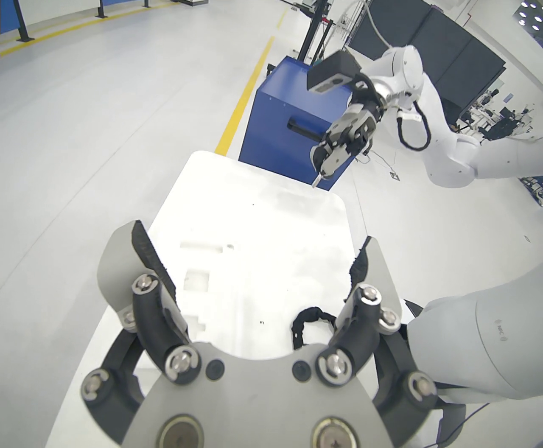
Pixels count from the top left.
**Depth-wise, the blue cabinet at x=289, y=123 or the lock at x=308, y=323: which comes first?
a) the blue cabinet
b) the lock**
b) the lock

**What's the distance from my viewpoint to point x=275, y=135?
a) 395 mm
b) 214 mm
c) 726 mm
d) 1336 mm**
c) 726 mm

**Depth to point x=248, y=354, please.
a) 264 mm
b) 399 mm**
b) 399 mm

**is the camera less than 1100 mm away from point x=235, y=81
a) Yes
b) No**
b) No

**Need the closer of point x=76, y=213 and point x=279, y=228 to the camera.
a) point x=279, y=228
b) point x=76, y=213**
a) point x=279, y=228

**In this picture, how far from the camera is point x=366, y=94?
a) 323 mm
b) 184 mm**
a) 323 mm

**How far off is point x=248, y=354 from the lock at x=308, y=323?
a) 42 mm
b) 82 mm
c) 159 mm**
c) 159 mm

